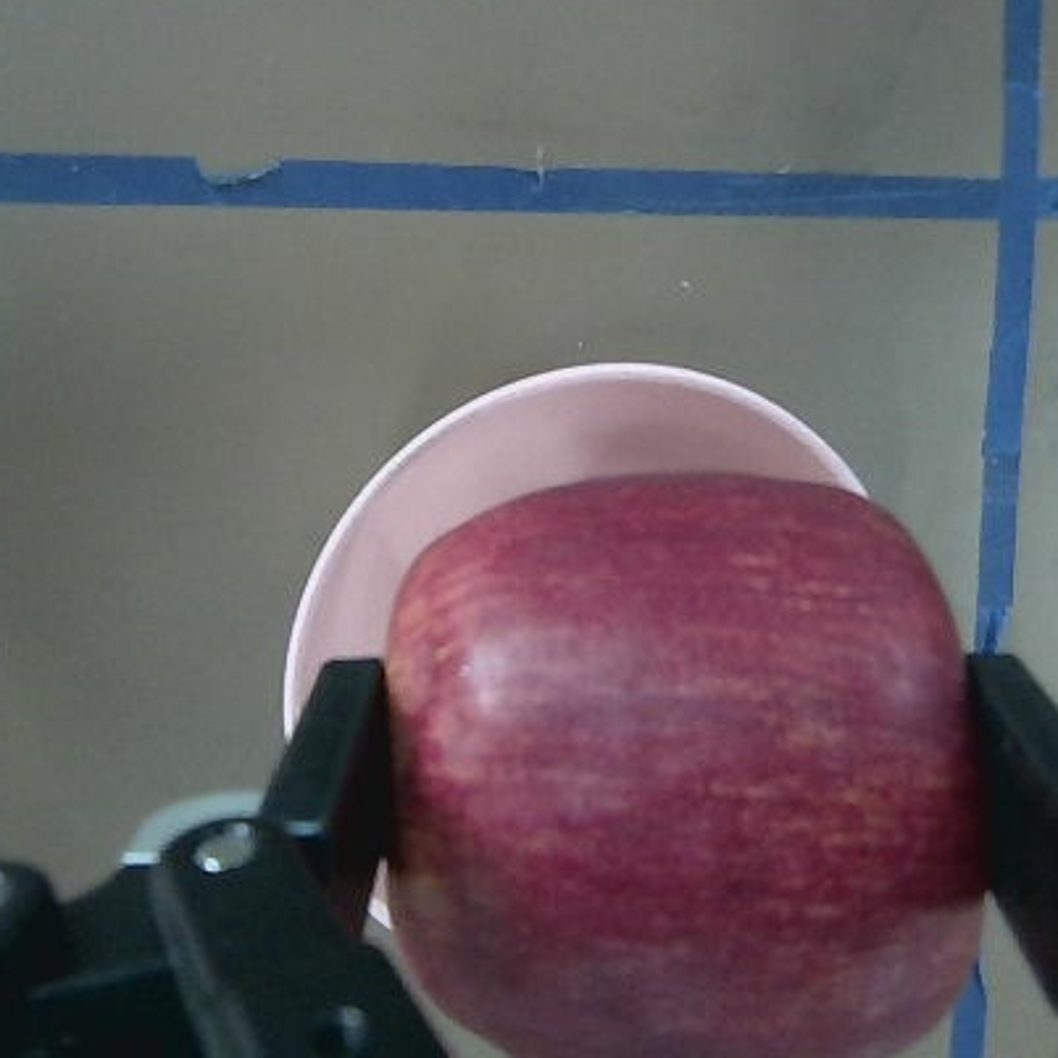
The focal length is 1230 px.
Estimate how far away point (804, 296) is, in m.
0.29
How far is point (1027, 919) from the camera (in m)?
0.13
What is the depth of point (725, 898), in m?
0.13
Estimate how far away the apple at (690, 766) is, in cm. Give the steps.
Real span ≈ 6.6 cm
Opposite edges: (397, 770), (973, 763)
Apparent span = √((973 - 397)² + (770 - 763)²) = 576 px
Depth = focal length · real span / apparent span = 1230 · 6.6 / 576 = 14.1 cm
